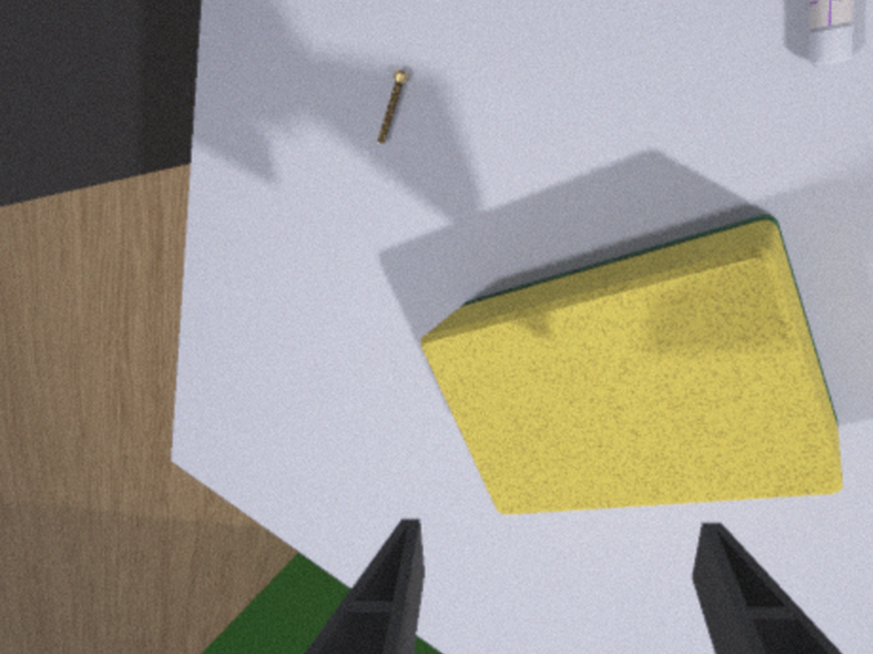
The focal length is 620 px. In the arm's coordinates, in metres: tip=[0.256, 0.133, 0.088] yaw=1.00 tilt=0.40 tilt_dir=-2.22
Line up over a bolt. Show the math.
Bolt: at (393, 101)
Going straight down, the gripper lands at: (628, 399)
Offset right in the image ~ -0.094 m
Offset up in the image ~ 0.076 m
Image right, in the arm's axes = (cos(yaw), sin(yaw)) = (cos(1.00), sin(1.00)) = (0.540, 0.841)
Image up, in the arm's axes = (-sin(yaw), cos(yaw)) = (-0.841, 0.540)
Move = offset right * image right + offset up * image up = -0.094 * (0.540, 0.841) + 0.076 * (-0.841, 0.540) = (-0.115, -0.038) m
New position = tip + move = (0.256, 0.133) + (-0.115, -0.038) = (0.141, 0.095) m
Length of the move = sqrt((-0.115)**2 + (-0.038)**2) = 0.121 m
Already lined up (within 0.02 m)? 0.121 >= 0.02, so no
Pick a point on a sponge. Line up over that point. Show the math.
Sponge: at (644, 380)
Going straight down, the gripper lands at: (628, 399)
Offset right in the image ~ 0.004 m
Offset up in the image ~ 0.007 m
Image right, in the arm's axes = (cos(yaw), sin(yaw)) = (cos(1.00), sin(1.00)) = (0.540, 0.841)
Image up, in the arm's axes = (-sin(yaw), cos(yaw)) = (-0.841, 0.540)
Move = offset right * image right + offset up * image up = 0.004 * (0.540, 0.841) + 0.007 * (-0.841, 0.540) = (-0.004, 0.007) m
New position = tip + move = (0.256, 0.133) + (-0.004, 0.007) = (0.252, 0.140) m
Length of the move = sqrt((-0.004)**2 + 0.007**2) = 0.008 m
Already lined up (within 0.02 m)? 0.008 < 0.02, so yes
